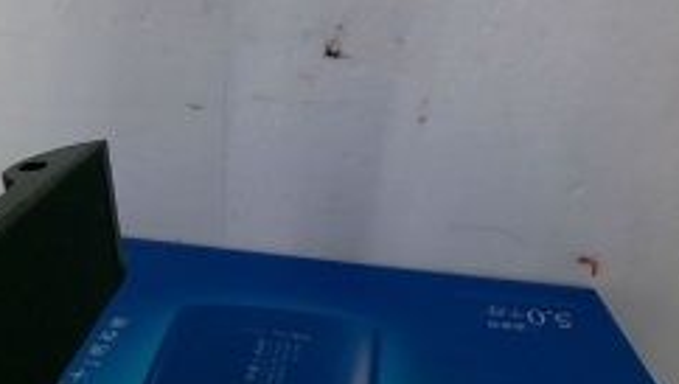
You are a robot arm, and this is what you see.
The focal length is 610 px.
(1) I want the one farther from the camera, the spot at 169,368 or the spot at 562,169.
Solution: The spot at 562,169.
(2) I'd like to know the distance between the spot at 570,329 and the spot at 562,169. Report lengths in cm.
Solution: 6.1 cm.
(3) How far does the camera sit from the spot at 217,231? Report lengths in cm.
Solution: 25.4 cm.
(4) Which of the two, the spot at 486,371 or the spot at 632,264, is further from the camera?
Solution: The spot at 632,264.
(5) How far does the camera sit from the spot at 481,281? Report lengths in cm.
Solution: 24.9 cm.
